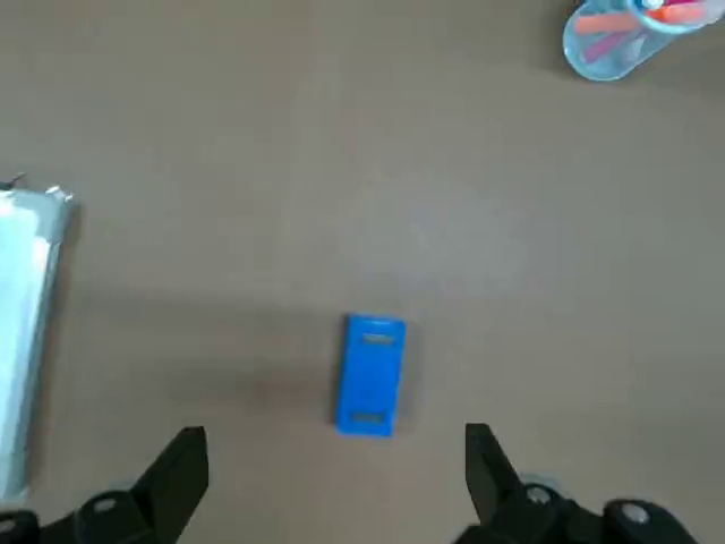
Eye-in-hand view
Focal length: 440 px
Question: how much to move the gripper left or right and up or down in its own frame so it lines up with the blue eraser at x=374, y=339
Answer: You'd move 0.7 in right and 1.2 in down.

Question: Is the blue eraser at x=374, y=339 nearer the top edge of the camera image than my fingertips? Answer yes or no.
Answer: Yes.

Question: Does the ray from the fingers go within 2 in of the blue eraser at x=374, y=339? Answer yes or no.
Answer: yes

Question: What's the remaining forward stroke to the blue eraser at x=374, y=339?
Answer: 9.3 in ahead.

